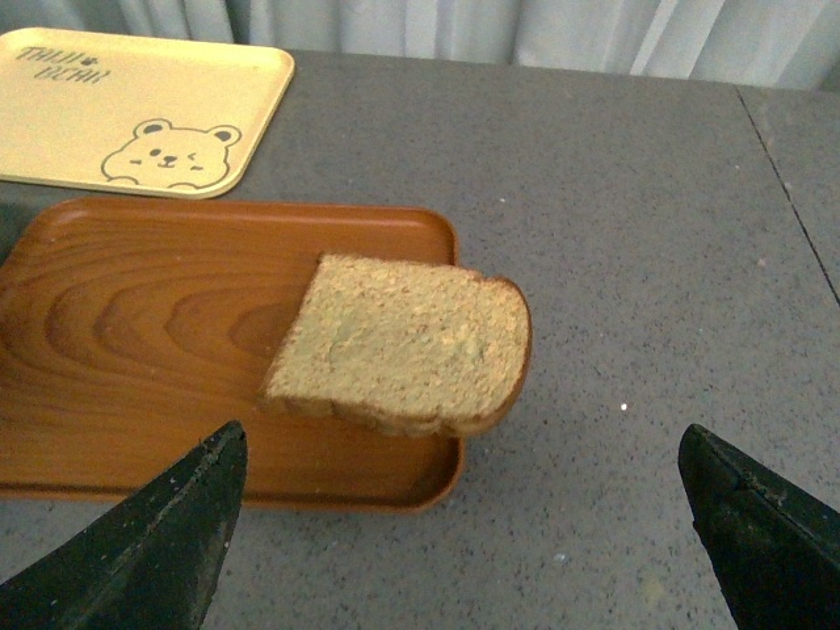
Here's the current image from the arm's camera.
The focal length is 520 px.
| jaw tip to the slice distance | 199mm |
| hand lateral shift for the wooden tray at pixel (147, 309) | left by 188mm |
| the wooden tray at pixel (147, 309) z distance from camera | 342mm |
